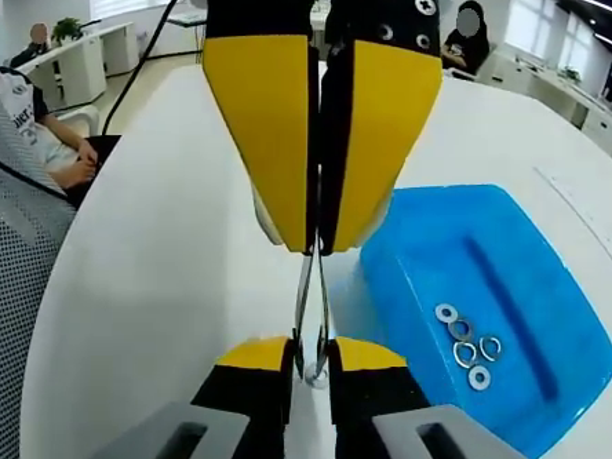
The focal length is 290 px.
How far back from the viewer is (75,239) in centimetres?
18.6

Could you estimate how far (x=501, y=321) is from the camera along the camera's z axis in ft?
0.527

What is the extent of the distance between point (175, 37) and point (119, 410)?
4547 mm

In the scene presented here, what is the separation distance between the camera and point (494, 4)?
2527 mm

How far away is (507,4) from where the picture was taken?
2.497 meters

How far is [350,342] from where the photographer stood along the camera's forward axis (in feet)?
0.322

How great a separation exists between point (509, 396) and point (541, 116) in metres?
0.806

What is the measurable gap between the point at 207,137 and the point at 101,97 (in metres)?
3.340

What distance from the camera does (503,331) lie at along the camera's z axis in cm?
15.5

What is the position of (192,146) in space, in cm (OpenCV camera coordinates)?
(-12.4, -8.8, 29.1)

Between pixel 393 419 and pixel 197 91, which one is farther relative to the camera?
pixel 197 91

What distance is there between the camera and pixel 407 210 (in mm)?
178

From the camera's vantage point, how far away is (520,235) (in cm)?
16.6

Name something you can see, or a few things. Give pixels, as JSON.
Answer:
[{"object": "blue container", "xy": [546, 381]}, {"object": "thin metal tweezers", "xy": [312, 291]}]

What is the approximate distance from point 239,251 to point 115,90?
3.621 metres

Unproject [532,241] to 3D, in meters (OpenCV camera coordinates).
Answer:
(0.154, 0.012, 0.155)

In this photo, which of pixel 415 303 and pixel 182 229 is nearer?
pixel 415 303

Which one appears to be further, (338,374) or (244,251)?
(244,251)
